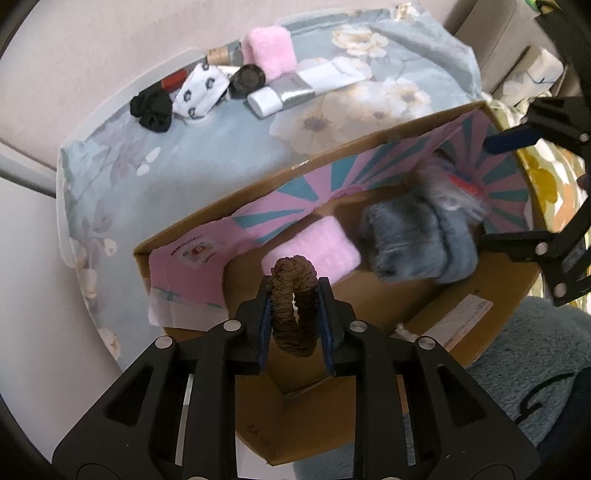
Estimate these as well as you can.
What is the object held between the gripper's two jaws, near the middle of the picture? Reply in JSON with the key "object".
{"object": "brown hair scrunchie"}
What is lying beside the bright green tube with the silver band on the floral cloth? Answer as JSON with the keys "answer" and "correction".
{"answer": "a pink fluffy item lies just above it", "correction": "the tube with the silver band is white, not bright green"}
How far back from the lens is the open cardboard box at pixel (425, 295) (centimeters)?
22.2 centimeters
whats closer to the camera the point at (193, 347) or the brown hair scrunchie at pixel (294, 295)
the point at (193, 347)
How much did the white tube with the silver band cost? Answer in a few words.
Can't tell from the photo.
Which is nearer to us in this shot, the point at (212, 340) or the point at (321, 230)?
the point at (212, 340)
